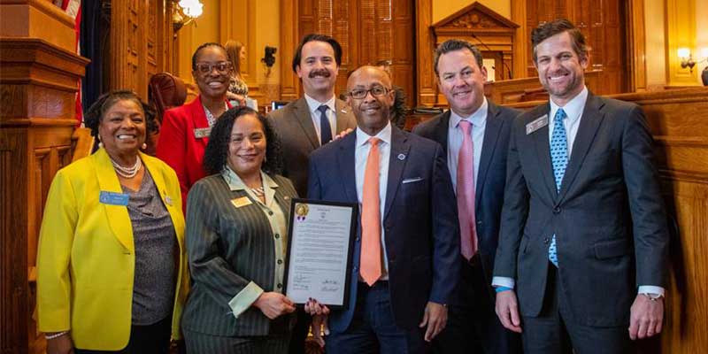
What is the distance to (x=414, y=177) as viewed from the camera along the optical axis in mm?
2143

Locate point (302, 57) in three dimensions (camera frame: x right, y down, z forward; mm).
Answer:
(-245, -569, 2797)

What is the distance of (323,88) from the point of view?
2.73 m

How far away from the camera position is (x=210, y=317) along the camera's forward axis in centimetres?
209

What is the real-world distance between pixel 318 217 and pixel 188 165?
0.94 m

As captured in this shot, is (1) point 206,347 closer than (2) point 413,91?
Yes

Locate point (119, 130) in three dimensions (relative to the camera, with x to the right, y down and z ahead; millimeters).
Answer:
(-866, -172, 2182)

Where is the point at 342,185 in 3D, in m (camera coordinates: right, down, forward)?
(-0.04, 0.03, 2.19)

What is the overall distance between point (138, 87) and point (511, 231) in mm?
5008

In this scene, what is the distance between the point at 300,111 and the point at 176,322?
3.59ft

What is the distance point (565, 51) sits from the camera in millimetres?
1966

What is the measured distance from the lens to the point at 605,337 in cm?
182

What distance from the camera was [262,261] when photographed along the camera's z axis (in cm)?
212

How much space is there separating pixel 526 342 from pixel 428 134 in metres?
0.97

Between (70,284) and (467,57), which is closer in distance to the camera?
(70,284)

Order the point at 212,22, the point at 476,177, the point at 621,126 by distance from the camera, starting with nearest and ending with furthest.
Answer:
the point at 621,126 < the point at 476,177 < the point at 212,22

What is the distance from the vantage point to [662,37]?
37.0 ft

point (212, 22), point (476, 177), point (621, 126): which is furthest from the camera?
point (212, 22)

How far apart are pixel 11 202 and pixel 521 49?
10059mm

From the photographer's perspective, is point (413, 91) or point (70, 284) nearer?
point (70, 284)

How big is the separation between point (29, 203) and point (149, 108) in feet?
1.92

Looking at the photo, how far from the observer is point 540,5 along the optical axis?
11297mm

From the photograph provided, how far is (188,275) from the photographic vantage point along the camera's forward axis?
229 centimetres
